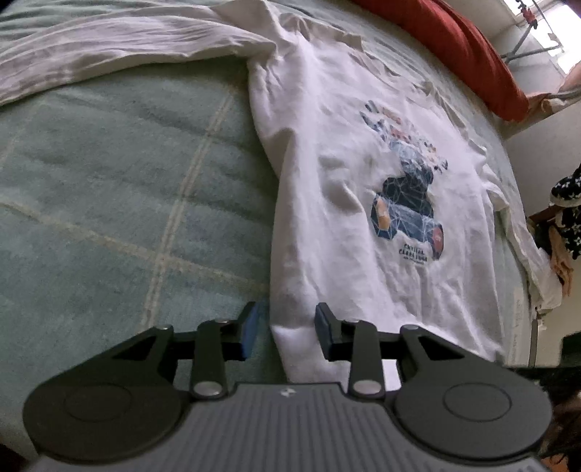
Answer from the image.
depth at the spot at pixel (274, 272): 16 centimetres
depth reading for the spot at pixel (247, 160): 19 centimetres
the spot at pixel (216, 259) z distance from camera: 17 centimetres
greater camera distance (the spot at pixel (303, 174), the spot at pixel (490, 189)): The spot at pixel (490, 189)
the spot at pixel (306, 243) depth from viewpoint: 17 centimetres
sensor-to-spot at pixel (435, 212) distance: 27 centimetres
